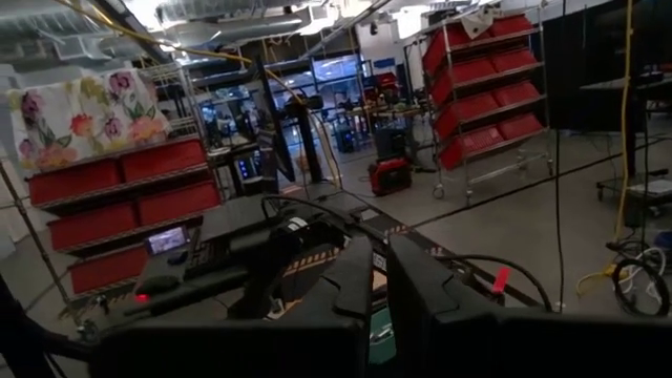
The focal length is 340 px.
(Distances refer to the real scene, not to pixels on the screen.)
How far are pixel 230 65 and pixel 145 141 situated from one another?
9.677ft

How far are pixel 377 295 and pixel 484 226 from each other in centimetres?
237.7

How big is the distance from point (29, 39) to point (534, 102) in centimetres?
575.8

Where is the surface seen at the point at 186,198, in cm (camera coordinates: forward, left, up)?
(251.2, 112.7, -5.4)

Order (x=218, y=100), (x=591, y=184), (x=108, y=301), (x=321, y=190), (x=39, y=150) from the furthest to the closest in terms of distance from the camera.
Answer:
(x=218, y=100) → (x=591, y=184) → (x=108, y=301) → (x=39, y=150) → (x=321, y=190)

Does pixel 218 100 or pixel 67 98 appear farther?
pixel 218 100

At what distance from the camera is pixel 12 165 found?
92.75 inches

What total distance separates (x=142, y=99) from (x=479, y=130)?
2948 millimetres

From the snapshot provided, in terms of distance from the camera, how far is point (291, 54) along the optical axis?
574.4cm

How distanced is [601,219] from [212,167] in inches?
119.57

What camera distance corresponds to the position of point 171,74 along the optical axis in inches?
108.16

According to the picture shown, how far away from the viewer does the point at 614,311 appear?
1755 mm

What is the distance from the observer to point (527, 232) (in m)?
2.690

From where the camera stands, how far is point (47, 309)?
295.8 cm

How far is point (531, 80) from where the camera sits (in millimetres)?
3626

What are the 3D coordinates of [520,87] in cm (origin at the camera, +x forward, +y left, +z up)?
(349.0, -185.7, 106.8)

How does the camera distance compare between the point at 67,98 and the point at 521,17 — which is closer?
the point at 67,98

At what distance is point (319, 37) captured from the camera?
565.7 cm

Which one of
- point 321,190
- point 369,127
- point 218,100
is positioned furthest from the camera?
point 369,127

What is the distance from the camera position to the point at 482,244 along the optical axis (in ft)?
8.745

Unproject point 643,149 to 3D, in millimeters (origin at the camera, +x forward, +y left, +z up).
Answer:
(3124, -2799, 388)

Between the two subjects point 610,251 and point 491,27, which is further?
point 491,27

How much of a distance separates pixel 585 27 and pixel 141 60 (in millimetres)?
4957
